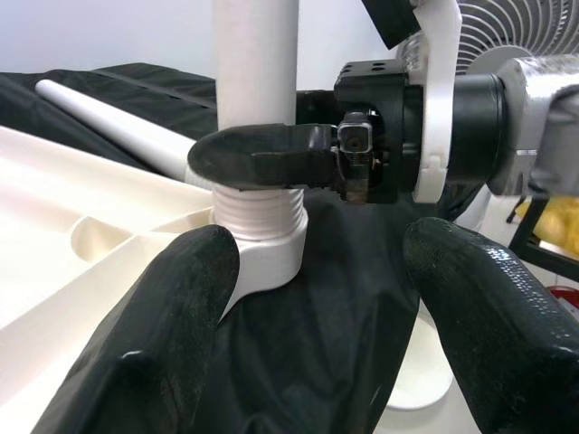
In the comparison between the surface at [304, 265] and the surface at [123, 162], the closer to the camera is the surface at [304, 265].
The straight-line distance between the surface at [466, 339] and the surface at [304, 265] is 15.3 centimeters.
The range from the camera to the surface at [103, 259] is 15.9 centimeters.
